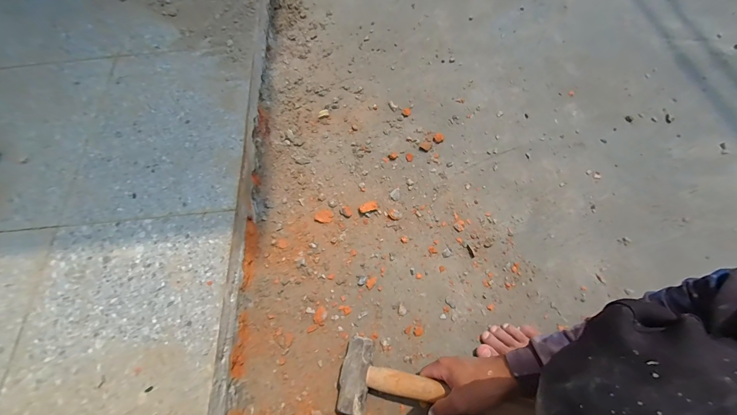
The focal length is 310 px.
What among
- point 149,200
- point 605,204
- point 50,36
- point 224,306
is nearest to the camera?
point 224,306

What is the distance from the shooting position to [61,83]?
26.20 inches

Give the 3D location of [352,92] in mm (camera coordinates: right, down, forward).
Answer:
(-36, -268, 732)

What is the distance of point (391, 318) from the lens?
0.523 meters

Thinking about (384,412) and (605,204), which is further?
(605,204)

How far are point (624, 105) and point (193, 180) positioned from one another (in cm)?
93.5

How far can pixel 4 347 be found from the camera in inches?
17.54

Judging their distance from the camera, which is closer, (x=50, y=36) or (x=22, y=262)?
(x=22, y=262)

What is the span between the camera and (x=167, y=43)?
697mm

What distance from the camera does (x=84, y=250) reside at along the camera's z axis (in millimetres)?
504

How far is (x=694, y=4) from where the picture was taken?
0.872 m

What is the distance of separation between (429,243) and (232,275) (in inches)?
13.34

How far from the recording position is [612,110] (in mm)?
716

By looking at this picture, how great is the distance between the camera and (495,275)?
55.1cm

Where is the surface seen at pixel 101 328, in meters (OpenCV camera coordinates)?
(-0.385, 0.175, 0.451)

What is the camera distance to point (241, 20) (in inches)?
28.09

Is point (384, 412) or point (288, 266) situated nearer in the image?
point (384, 412)

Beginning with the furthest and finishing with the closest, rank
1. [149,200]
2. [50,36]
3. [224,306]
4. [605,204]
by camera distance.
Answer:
1. [50,36]
2. [605,204]
3. [149,200]
4. [224,306]

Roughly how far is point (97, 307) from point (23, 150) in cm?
38.2

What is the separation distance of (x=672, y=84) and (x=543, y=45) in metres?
0.309

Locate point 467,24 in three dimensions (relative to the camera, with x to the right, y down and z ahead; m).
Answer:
(0.261, -0.480, 0.822)

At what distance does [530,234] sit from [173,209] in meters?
0.635

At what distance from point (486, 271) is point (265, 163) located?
19.18 inches
